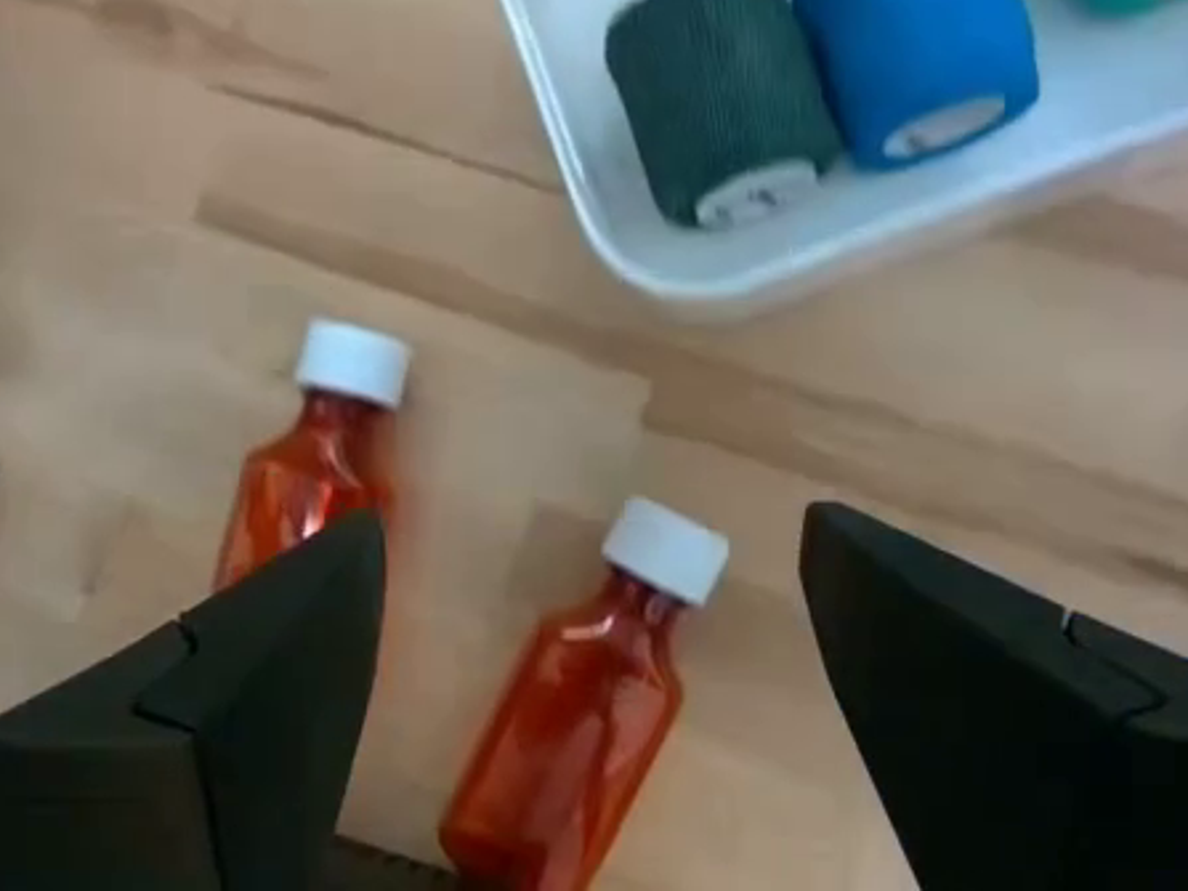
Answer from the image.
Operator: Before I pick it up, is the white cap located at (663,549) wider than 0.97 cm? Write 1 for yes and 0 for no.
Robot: 1
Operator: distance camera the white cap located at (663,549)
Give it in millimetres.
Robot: 230 mm
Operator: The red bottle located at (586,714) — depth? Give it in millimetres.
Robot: 227 mm
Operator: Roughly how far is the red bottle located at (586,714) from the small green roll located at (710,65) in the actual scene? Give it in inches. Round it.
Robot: 7 in
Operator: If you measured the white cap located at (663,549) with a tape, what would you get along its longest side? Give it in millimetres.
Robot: 31 mm
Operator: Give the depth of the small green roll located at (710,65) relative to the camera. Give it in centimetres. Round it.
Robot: 21 cm
